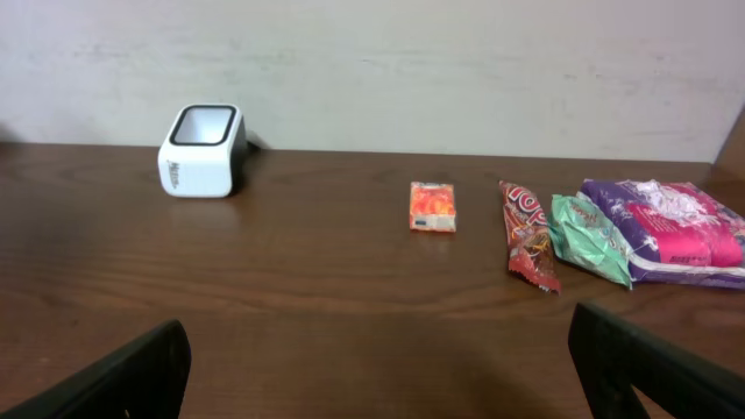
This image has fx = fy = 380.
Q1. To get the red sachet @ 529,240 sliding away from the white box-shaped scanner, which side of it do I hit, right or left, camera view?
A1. left

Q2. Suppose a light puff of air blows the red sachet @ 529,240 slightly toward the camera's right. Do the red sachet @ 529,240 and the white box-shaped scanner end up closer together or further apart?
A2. further apart

